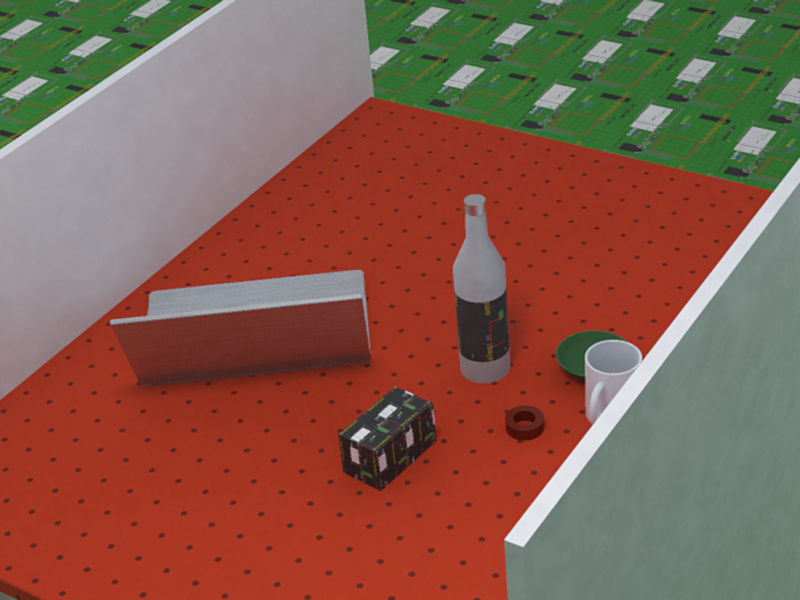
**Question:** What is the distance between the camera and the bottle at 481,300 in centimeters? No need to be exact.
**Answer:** Approximately 228 centimeters

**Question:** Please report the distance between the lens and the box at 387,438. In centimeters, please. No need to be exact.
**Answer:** Approximately 217 centimeters

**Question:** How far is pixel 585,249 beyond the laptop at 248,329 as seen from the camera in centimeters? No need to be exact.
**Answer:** Approximately 35 centimeters

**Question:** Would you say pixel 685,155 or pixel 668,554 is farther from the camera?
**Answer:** Pixel 685,155

